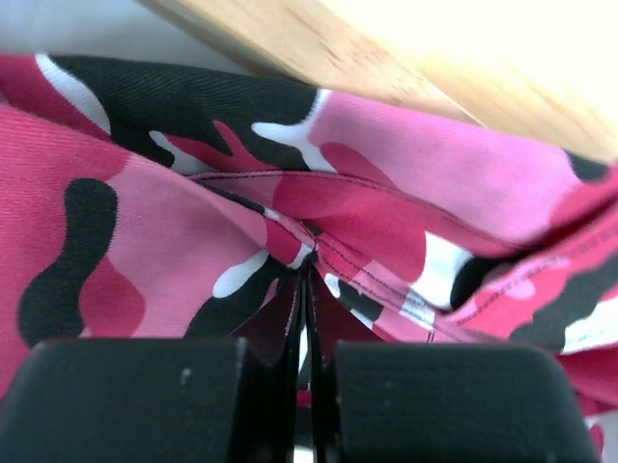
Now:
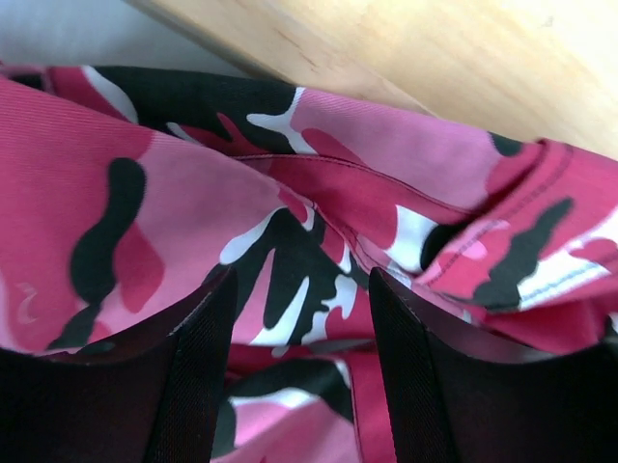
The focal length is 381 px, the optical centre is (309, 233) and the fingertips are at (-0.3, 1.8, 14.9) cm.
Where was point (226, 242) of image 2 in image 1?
[221, 273]
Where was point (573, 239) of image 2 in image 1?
out of view
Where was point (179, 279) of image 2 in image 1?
[163, 317]
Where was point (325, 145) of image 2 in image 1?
[348, 162]
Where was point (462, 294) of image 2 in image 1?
[497, 334]
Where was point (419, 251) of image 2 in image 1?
[450, 286]
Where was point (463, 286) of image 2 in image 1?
[500, 327]
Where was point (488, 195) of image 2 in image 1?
[550, 227]
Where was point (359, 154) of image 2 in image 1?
[390, 174]
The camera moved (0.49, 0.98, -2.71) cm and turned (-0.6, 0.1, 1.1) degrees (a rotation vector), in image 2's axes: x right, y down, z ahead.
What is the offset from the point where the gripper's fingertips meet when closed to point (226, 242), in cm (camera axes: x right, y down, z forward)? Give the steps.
Match in image 1: (221, 273)
Lens distortion: small
With the camera's turn undone = (221, 273) rotated by (0.6, -0.1, -1.1) degrees = (221, 271)
Parallax in y = 271 - 242 = 29 px
Pixels from centre = 271 - 233 = 38 px
Depth = (focal length * move down - pixels from centre * move ahead) / parallax = (381 * 0.98 - 38 * (-2.71)) / 29 = (373.38 - (-102.98)) / 29 = 476.36 / 29 = 16.4 cm
Right of the camera = (x - centre x) * depth / focal length = (226 - 309) * 16.4 / 381 = -3.6 cm
Down from the camera = (y - centre y) * depth / focal length = (242 - 233) * 16.4 / 381 = 0.4 cm
Offset = (right, down, depth) - fingertips = (-3.6, 0.4, 16.4) - (-0.3, 1.8, 14.9) = (-3.3, -1.4, 1.5) cm
Between the fingers? no
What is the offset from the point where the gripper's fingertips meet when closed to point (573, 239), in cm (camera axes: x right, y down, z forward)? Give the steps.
Match in image 1: out of view, so can't triangulate
Depth ~ 14.4 cm
Right of the camera = (x - centre x) * depth / focal length = (573 - 309) * 14.4 / 381 = 10.0 cm
Down from the camera = (y - centre y) * depth / focal length = (239 - 233) * 14.4 / 381 = 0.2 cm
Offset = (right, down, depth) - fingertips = (10.0, 0.2, 14.4) - (-0.3, 1.8, 14.9) = (10.3, -1.6, -0.5) cm
Between the fingers? no
